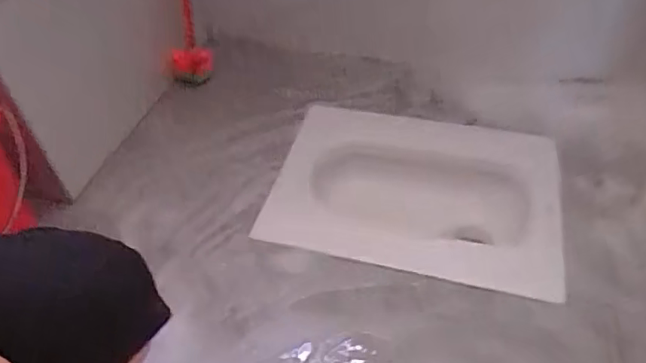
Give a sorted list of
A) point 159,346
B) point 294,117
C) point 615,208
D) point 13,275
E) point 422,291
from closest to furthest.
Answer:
point 13,275
point 159,346
point 422,291
point 615,208
point 294,117

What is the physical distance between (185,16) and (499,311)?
0.879 metres

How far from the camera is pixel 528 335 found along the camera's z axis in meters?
0.798

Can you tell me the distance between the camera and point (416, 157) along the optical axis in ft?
3.942

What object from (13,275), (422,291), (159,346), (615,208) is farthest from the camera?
(615,208)

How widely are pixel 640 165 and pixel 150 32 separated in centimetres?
105.4

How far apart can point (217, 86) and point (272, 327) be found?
0.658 m

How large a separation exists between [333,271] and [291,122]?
1.281 ft

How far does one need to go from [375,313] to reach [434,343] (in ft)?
0.334

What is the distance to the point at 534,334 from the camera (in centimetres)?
79.6

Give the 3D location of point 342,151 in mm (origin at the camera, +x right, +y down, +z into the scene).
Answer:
(45, -69, 1207)

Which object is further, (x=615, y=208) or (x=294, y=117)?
(x=294, y=117)

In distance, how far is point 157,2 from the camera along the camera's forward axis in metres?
1.076

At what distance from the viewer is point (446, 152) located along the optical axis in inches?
46.28

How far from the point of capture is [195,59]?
125.4 cm

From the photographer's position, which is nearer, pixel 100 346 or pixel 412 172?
pixel 100 346

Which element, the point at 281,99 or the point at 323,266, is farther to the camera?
the point at 281,99

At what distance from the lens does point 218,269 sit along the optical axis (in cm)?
88.8

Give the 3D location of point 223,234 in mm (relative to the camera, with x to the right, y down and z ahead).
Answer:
(-186, 99, 967)

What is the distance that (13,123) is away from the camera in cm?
75.6

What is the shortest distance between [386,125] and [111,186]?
63.9cm

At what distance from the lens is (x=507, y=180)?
1.108 meters

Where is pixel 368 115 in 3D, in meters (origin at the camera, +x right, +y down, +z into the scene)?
(0.110, -0.159, 1.250)
